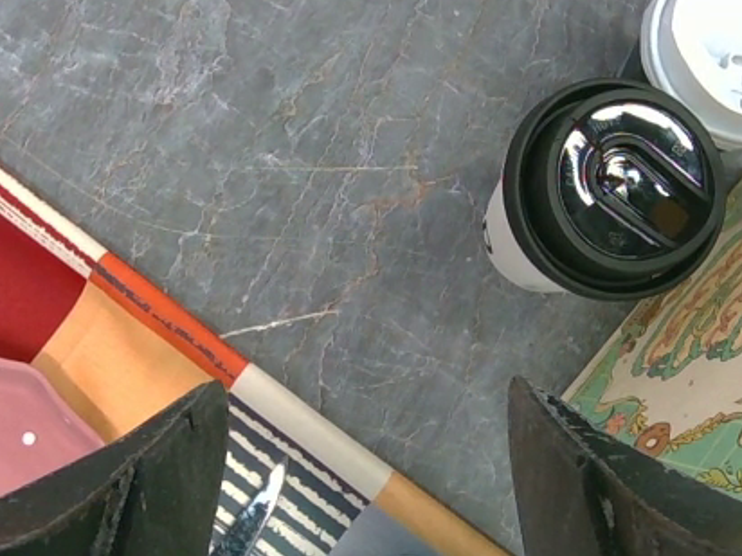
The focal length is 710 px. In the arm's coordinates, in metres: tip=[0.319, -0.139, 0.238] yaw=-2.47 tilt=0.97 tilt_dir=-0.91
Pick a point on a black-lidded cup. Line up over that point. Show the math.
Black-lidded cup: at (606, 209)
Spot straight below the gripper: (366, 381)
Gap right in the picture ≈ 0.090 m
Gap up in the picture ≈ 0.065 m
Picture right, in the arm's axes = (cos(yaw), sin(yaw)) = (cos(-2.47), sin(-2.47)) = (-0.783, -0.622)
Picture up, in the arm's axes = (-sin(yaw), cos(yaw)) = (0.622, -0.783)
Move = gap right × picture right + gap up × picture up = 0.090 × (-0.783, -0.622) + 0.065 × (0.622, -0.783) = (-0.030, -0.107) m
Target = tip + move = (0.319, -0.139) + (-0.030, -0.107) = (0.289, -0.246) m
Distance to move = √((-0.030)² + (-0.107)²) = 0.111 m
Lined up before the move (within 0.02 m)? 0.111 ≥ 0.02, so no
